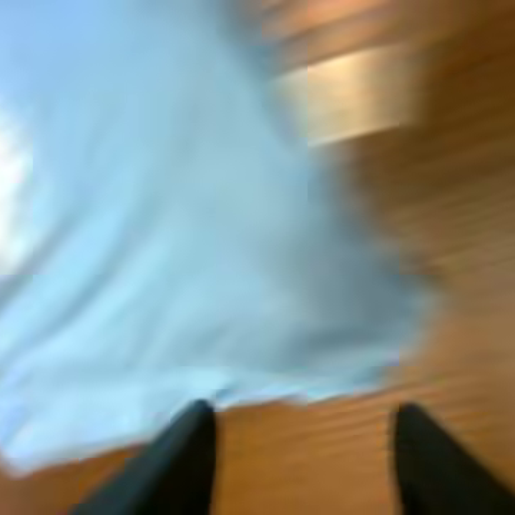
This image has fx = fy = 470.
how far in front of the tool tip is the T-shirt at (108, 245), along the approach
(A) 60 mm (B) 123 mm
(B) 123 mm

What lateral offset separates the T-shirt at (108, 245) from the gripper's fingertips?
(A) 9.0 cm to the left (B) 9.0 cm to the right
(A) 9.0 cm to the left

